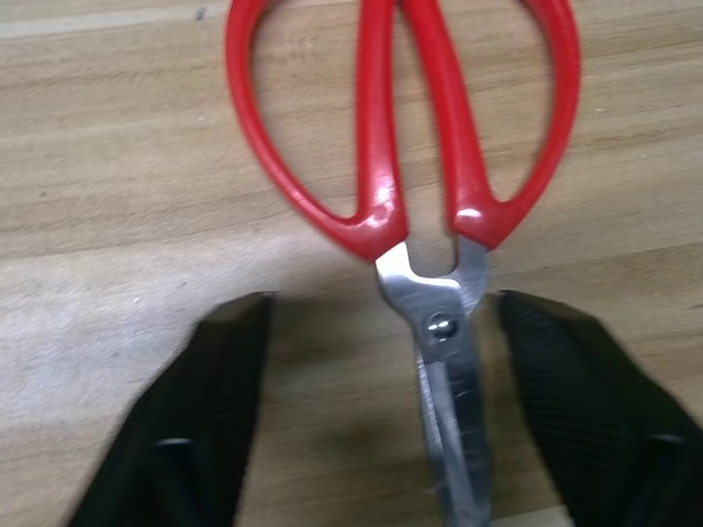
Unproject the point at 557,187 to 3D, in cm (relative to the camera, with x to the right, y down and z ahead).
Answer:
(5.3, -2.0, 11.0)

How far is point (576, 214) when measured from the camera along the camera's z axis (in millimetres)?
110

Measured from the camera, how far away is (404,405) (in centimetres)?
10.1

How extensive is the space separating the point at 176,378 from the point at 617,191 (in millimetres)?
113

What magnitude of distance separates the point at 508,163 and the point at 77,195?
106mm

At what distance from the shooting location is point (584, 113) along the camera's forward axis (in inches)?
4.46

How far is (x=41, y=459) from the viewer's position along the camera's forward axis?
0.10 m

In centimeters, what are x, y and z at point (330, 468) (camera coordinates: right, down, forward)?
(-0.5, 4.6, 9.8)

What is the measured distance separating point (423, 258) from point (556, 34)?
67 mm

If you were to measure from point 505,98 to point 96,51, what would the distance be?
105 millimetres

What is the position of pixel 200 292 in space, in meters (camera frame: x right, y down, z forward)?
(-0.036, 0.006, 0.102)

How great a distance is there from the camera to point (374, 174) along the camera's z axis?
9.8cm

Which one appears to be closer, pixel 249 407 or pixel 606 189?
pixel 249 407

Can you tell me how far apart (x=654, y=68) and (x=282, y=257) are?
0.11m

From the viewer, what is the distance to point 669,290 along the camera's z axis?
0.360 ft

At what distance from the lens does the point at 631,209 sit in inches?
4.38

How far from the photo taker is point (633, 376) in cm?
6.9

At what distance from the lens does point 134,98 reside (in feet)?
0.35

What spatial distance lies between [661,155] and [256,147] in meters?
0.10

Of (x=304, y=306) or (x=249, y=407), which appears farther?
(x=304, y=306)
